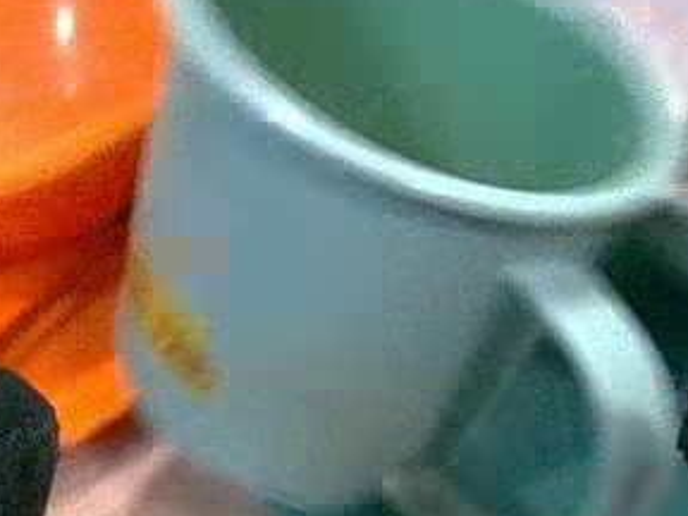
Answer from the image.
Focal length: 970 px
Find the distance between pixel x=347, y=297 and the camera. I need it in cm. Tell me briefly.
Pixel x=347, y=297 sits 14.1 cm from the camera.
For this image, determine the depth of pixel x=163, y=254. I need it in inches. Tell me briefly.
The camera sees pixel x=163, y=254 at a depth of 6.2 in.
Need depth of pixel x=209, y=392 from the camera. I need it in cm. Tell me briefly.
Along the camera's viewing axis, pixel x=209, y=392 is 15.9 cm out.
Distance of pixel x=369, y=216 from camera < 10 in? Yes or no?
yes
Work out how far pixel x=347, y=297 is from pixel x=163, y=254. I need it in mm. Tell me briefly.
Taking depth into account, pixel x=347, y=297 and pixel x=163, y=254 are 35 mm apart.
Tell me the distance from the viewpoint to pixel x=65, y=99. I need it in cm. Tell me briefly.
The camera sees pixel x=65, y=99 at a depth of 32.8 cm.
